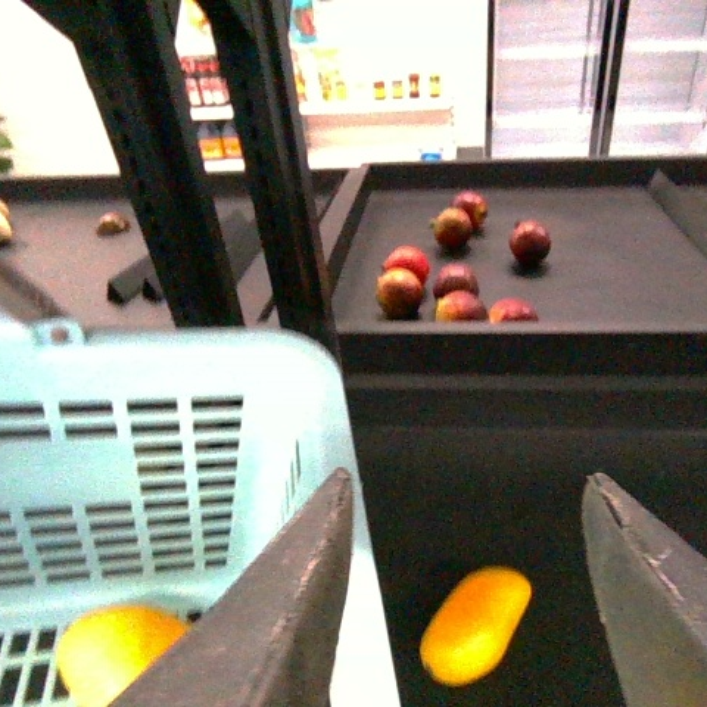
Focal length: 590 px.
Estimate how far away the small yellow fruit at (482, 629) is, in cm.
48.1
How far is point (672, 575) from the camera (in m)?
0.072
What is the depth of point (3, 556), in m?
0.338
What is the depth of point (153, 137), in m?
0.651
